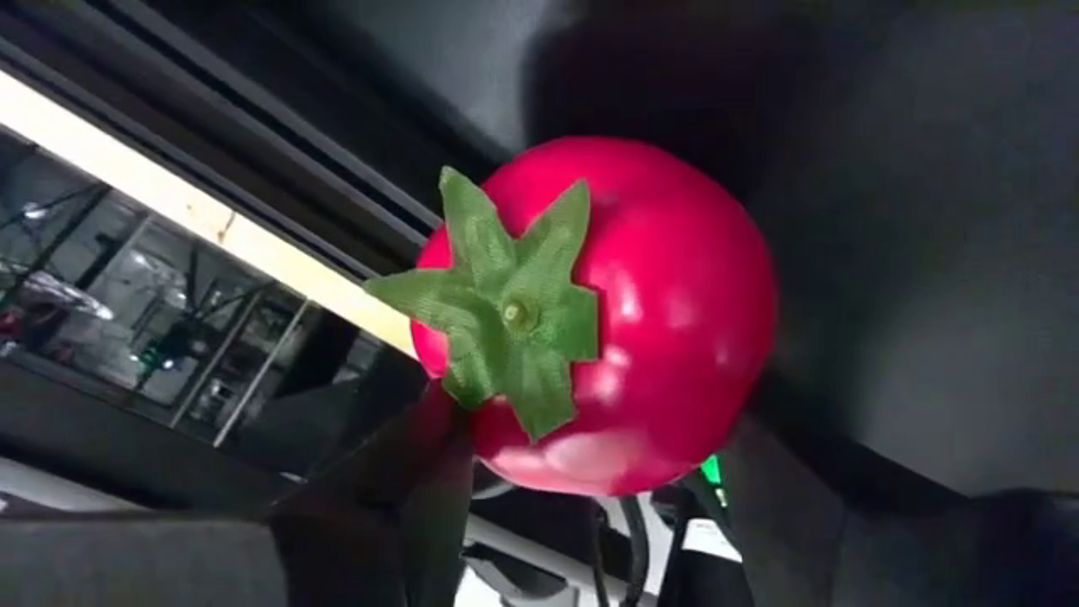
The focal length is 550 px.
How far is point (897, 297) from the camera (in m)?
0.113
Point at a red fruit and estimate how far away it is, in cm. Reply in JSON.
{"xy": [671, 262], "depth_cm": 8.0}
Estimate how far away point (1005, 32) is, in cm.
6.7
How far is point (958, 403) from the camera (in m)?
0.136
